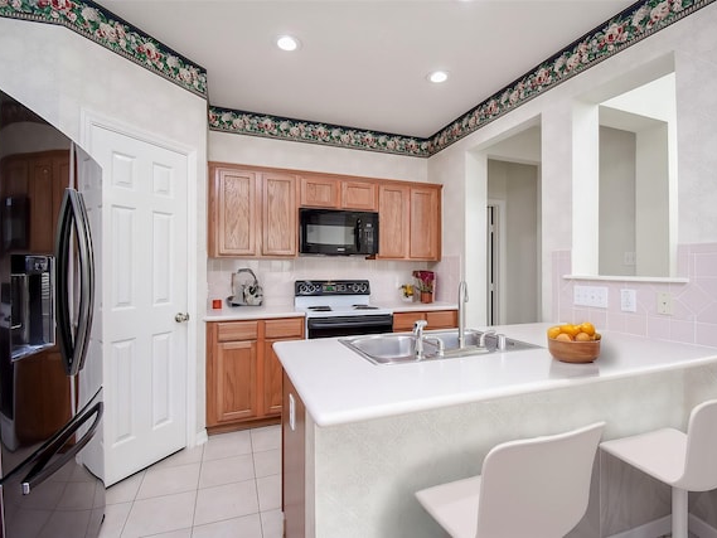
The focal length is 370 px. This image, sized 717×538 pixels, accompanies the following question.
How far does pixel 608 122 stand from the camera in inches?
111

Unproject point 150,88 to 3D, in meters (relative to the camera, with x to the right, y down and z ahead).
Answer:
(-1.26, -1.09, 2.29)

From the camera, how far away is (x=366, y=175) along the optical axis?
12.4 feet

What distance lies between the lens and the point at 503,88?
9.24 ft

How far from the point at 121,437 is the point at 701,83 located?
3.43 m

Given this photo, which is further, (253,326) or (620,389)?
(253,326)

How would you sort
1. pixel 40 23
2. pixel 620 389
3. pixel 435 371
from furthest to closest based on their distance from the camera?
1. pixel 40 23
2. pixel 620 389
3. pixel 435 371

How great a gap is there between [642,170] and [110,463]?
4.15 m

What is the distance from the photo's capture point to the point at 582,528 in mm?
1485

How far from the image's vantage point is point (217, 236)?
3041mm

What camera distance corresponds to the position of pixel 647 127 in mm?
2837

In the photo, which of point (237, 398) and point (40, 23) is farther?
point (237, 398)

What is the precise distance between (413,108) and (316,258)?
1.62m

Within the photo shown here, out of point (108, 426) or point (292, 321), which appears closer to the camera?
point (108, 426)

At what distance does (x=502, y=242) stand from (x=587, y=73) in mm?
2384

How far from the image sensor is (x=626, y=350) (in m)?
1.49

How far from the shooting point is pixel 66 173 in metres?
1.36

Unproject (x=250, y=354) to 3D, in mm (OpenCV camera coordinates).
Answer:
(-810, 643, 2814)

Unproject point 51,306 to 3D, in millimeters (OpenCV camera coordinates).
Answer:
(-1016, 125, 1258)

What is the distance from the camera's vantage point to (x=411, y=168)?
13.1 feet

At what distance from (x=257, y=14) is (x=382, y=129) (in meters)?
1.86

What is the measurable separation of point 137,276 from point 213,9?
154cm

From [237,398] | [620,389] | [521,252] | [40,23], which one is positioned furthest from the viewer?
[521,252]
